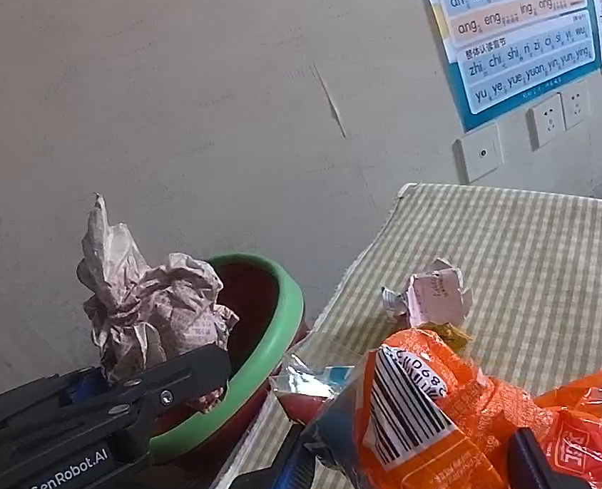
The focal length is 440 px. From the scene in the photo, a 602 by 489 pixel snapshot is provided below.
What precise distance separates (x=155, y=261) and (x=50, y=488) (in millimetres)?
516

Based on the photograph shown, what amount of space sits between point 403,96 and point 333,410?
59.4cm

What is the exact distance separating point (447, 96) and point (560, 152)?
32.4 cm

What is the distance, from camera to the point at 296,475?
3.56 inches

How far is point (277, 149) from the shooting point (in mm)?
586

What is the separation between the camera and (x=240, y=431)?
336 mm

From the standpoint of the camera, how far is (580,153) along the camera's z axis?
79.1 centimetres

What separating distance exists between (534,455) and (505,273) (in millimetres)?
288

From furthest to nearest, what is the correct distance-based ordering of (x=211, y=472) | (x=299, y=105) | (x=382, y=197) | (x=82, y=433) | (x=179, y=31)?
(x=382, y=197)
(x=299, y=105)
(x=179, y=31)
(x=211, y=472)
(x=82, y=433)

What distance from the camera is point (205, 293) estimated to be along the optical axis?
179 millimetres

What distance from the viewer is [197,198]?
0.573m

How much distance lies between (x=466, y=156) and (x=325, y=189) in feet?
0.833

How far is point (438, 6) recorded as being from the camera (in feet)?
1.854

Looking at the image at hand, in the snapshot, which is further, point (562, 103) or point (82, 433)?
point (562, 103)

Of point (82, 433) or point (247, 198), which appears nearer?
point (82, 433)

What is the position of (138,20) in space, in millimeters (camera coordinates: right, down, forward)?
(-207, -270, 450)

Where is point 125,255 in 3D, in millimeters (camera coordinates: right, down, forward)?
(-76, 2, 179)

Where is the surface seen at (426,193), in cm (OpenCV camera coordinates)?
(13.7, -5.9, 47.3)

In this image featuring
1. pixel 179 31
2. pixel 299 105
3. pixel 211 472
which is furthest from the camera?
pixel 299 105

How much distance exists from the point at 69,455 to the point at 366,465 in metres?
0.078

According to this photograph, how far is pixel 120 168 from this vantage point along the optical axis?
51.9 centimetres

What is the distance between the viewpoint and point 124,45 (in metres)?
0.458

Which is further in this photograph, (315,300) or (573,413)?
(315,300)
